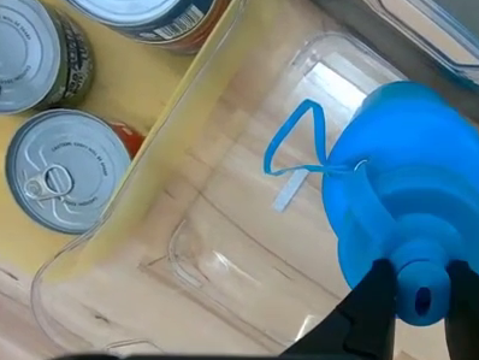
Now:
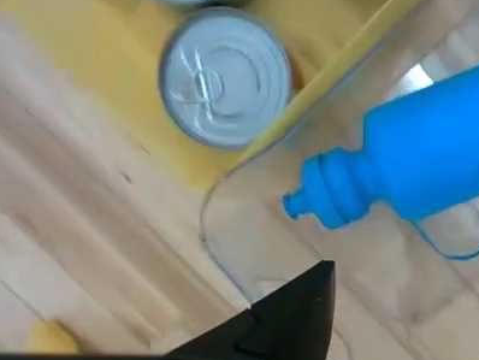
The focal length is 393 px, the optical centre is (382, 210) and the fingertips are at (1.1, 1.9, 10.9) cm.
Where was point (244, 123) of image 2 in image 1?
[100, 206]
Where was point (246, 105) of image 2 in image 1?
[97, 190]
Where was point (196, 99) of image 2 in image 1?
[49, 193]
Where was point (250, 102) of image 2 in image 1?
[101, 187]
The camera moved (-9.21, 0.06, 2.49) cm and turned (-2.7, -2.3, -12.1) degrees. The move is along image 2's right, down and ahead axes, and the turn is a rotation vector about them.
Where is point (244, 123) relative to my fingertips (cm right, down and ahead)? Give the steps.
In image 1: (100, 206)
Lens distortion: small
Without the rotation = (100, 206) rotated by (2.7, 2.3, 12.1) degrees = (131, 132)
Shift in x = 131 - 244 = -113 px
Pixels from centre = 131 - 382 = -251 px
Depth = (focal length × move right - pixels from centre × move ahead) / shift = (393 × (-9.21) - (-251) × 2.49) / (-113) = (-3619.53 - (-624.99)) / (-113) = -2994.54 / (-113) = 26.5 cm
Right of the camera = (x - centre x) × depth / focal length = (244 - 382) × 26.5 / 393 = -9.3 cm
Down from the camera = (y - centre y) × depth / focal length = (123 - 210) × 26.5 / 393 = -5.9 cm
From the fingertips = (right, down, depth) - fingertips = (-9.3, -5.9, 26.5) - (1.1, 1.9, 10.9) = (-10.4, -7.8, 15.6) cm
Would closing now pinch that exact spot? no
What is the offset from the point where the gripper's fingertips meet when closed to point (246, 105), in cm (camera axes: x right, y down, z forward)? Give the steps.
In image 1: (97, 190)
Lens distortion: small
Without the rotation = (97, 190) rotated by (2.7, 2.3, 12.1) degrees = (131, 116)
Shift in x = 131 - 246 = -115 px
Pixels from centre = 131 - 382 = -251 px
Depth = (focal length × move right - pixels from centre × move ahead) / shift = (393 × (-9.21) - (-251) × 2.49) / (-115) = (-3619.53 - (-624.99)) / (-115) = -2994.54 / (-115) = 26.0 cm
Right of the camera = (x - centre x) × depth / focal length = (246 - 382) × 26.0 / 393 = -9.0 cm
Down from the camera = (y - centre y) × depth / focal length = (105 - 210) × 26.0 / 393 = -6.9 cm
From the fingertips = (right, down, depth) - fingertips = (-9.0, -6.9, 26.0) - (1.1, 1.9, 10.9) = (-10.1, -8.8, 15.1) cm
Would closing now pinch that exact spot? no
